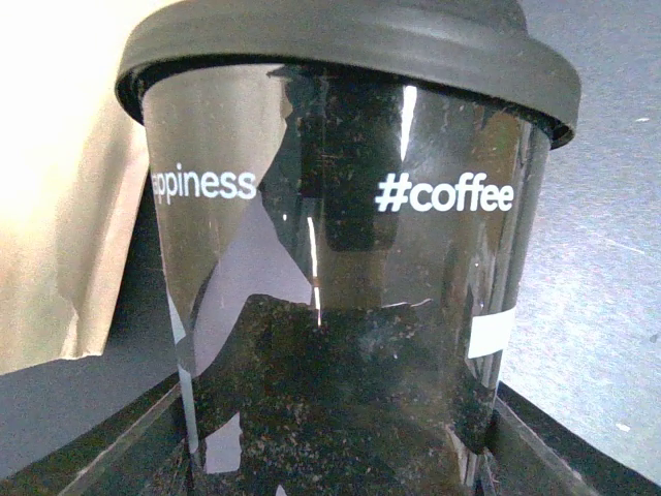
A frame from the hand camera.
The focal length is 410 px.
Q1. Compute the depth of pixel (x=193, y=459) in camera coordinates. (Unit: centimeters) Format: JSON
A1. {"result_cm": 7.1}

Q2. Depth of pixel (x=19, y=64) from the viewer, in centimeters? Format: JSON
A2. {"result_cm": 8.8}

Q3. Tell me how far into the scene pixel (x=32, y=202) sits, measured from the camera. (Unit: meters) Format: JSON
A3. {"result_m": 0.098}

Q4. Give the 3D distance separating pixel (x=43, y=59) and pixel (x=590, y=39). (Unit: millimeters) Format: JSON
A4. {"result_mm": 175}

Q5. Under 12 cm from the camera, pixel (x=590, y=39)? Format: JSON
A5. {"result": false}

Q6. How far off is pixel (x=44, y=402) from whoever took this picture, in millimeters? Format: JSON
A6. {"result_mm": 143}

